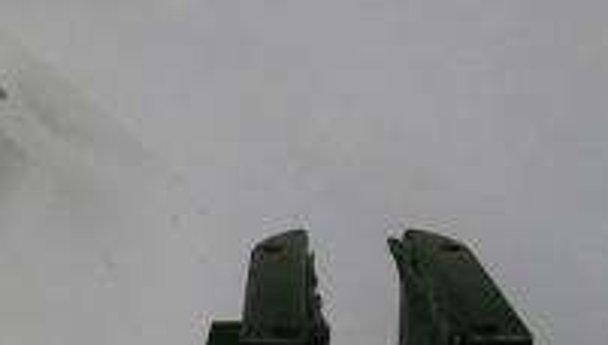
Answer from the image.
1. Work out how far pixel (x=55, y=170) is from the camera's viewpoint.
It's roughly 9.8 in from the lens.
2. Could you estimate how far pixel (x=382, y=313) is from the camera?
It's about 7.9 in away.
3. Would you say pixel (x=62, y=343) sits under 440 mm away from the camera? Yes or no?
Yes
